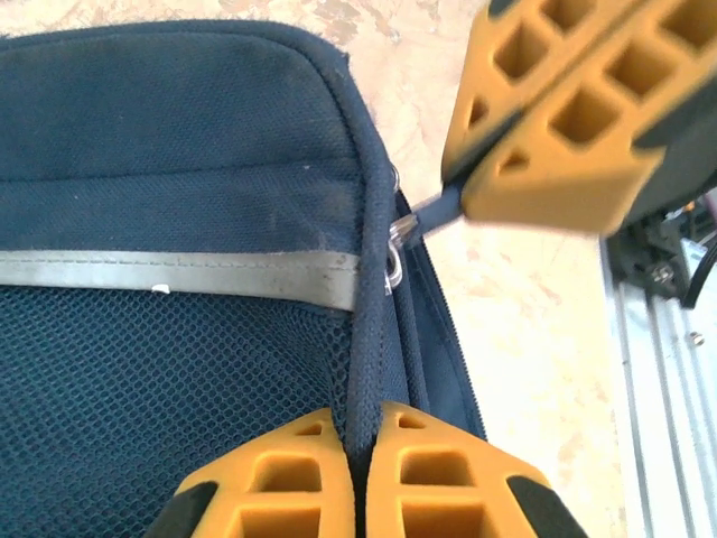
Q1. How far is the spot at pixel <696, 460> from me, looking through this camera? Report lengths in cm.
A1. 26.6 cm.

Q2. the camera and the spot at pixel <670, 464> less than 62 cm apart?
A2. Yes.

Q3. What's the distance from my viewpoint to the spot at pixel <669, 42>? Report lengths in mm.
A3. 68 mm.

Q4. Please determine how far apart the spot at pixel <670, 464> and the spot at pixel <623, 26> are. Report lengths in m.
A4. 0.280 m.

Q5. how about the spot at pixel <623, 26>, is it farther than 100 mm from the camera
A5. No.

